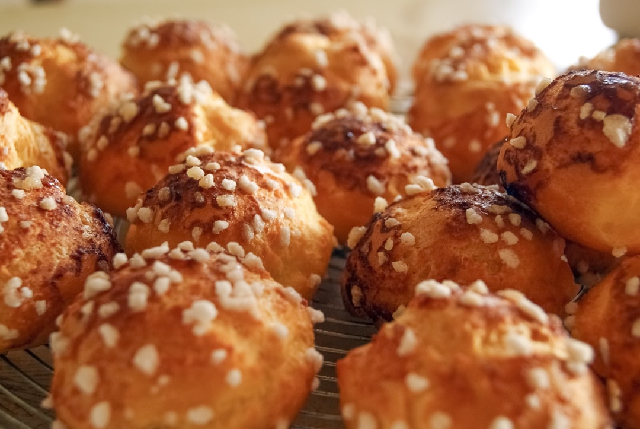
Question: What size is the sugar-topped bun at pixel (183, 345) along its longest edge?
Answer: about 48 mm

